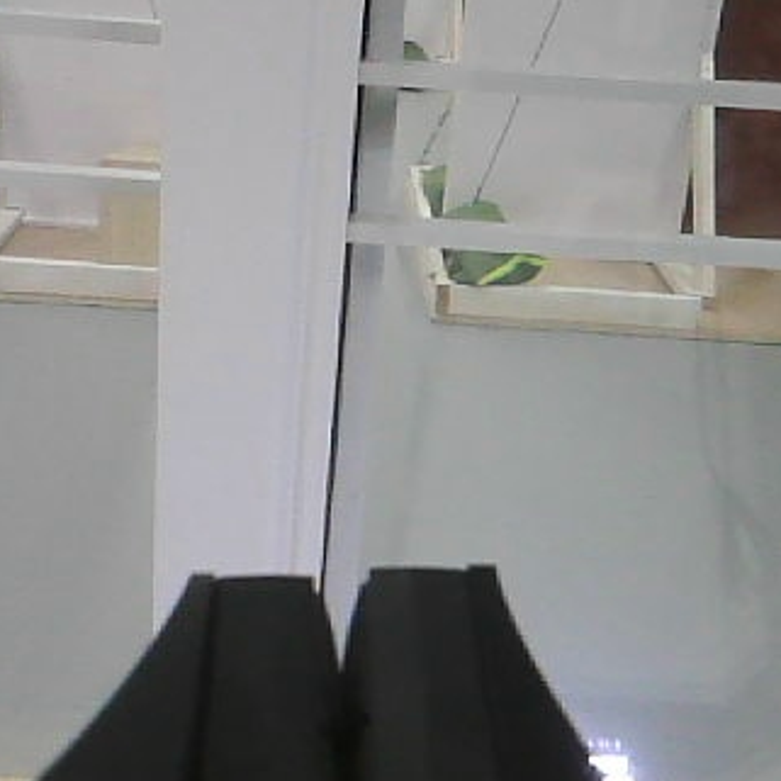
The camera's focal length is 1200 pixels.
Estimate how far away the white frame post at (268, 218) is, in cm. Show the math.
Actual span: about 7.3 cm
Edges: (165, 215), (347, 221)
Span in the image = sqrt((347 - 165)^2 + (221 - 215)^2) = 182 px
Depth = focal length * actual span / span in the image = 1200 * 7.3 / 182 = 48.1 cm
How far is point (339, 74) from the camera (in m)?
0.465
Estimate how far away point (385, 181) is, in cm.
48.6
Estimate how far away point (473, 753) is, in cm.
8.6
